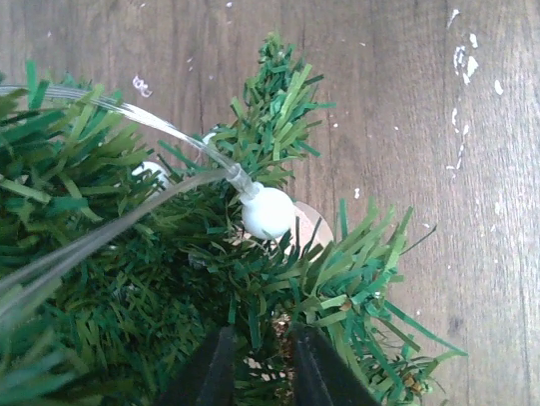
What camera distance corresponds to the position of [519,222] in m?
0.293

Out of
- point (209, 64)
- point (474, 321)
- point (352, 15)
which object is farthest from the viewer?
point (209, 64)

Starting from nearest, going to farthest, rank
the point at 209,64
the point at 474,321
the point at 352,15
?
1. the point at 474,321
2. the point at 352,15
3. the point at 209,64

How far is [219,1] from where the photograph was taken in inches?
14.90

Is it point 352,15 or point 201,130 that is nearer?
point 352,15

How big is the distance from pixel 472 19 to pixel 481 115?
7.6 centimetres

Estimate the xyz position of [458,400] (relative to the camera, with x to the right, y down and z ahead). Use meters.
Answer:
(0.147, 0.154, 0.303)

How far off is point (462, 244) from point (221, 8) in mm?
304

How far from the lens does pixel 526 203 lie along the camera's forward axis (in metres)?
0.292

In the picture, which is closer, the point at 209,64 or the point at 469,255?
the point at 469,255

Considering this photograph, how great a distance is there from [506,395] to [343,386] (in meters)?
0.301

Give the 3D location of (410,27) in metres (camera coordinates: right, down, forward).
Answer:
(0.115, -0.143, 0.321)

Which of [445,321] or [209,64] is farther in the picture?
[209,64]

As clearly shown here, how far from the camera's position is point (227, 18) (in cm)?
37.5

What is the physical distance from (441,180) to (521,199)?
0.057m

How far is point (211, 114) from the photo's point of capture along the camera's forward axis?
379 mm

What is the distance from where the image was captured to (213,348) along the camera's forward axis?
0.081m

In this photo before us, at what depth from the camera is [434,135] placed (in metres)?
0.314

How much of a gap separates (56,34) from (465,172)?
45.8 cm

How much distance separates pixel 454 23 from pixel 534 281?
8.12 inches

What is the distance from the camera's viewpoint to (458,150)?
308 mm

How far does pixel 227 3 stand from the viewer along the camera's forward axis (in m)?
0.376

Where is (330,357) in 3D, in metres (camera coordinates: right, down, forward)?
(0.012, 0.031, 0.078)
